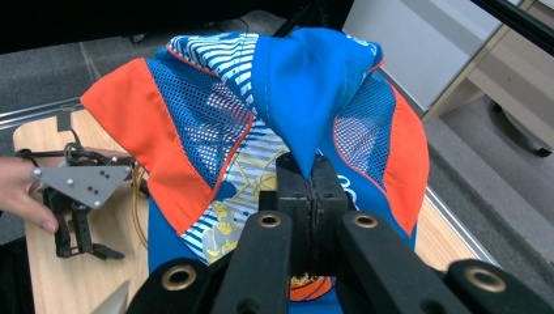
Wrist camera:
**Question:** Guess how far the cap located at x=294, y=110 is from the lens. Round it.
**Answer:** 11 cm

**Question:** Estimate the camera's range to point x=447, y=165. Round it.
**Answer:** 141 cm

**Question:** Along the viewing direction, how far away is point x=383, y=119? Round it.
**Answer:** 15 cm

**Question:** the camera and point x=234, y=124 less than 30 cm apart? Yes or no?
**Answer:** yes

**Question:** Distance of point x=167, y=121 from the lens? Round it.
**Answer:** 14 cm

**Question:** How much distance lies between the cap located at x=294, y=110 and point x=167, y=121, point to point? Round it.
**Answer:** 7 cm

